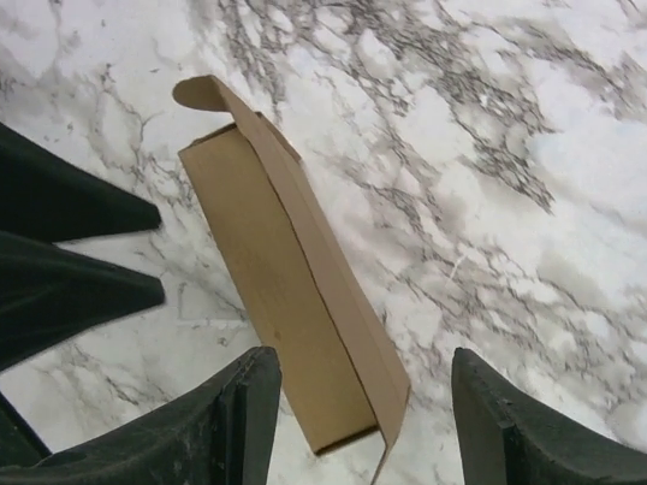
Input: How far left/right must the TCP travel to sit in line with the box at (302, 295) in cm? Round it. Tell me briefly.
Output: Roughly 4 centimeters to the left.
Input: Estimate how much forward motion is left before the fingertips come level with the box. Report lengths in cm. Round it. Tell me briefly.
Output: Still 9 centimeters.
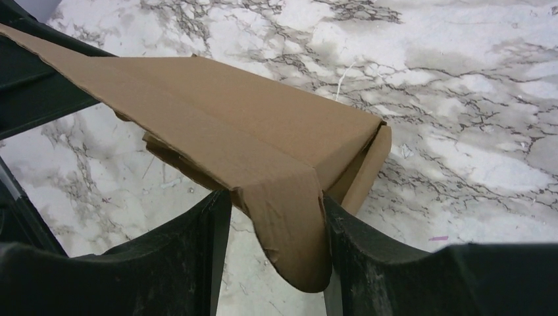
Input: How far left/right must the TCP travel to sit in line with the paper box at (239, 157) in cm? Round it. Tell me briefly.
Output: Roughly 1 centimeter to the left.
